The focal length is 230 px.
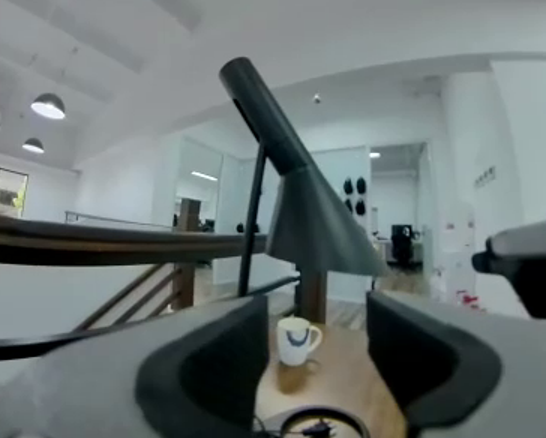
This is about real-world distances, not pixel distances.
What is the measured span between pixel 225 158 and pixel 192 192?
0.913 meters

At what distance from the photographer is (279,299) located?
11.317ft

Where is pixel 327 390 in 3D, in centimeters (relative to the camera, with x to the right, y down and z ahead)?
(10.2, 37.2, 42.7)

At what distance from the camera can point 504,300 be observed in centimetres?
100.8

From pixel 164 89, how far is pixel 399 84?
11.976ft

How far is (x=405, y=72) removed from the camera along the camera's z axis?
4.166 ft

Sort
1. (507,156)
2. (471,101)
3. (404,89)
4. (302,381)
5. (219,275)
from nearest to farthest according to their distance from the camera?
(302,381) < (507,156) < (471,101) < (404,89) < (219,275)

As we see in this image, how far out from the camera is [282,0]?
72.88 inches

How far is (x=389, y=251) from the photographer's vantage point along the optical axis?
554.7cm

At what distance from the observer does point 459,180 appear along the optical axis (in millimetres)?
2227

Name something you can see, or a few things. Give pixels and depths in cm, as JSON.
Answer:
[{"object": "white cup", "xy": [297, 338], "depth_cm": 50.6}]

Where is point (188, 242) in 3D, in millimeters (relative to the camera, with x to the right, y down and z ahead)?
(-232, 66, 621)

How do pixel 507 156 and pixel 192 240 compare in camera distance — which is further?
pixel 507 156

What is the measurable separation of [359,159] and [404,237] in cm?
322.6

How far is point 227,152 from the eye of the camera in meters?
4.296

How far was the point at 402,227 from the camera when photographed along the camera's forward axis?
5307mm

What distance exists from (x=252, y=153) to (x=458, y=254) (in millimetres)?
3871

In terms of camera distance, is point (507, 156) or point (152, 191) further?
point (152, 191)
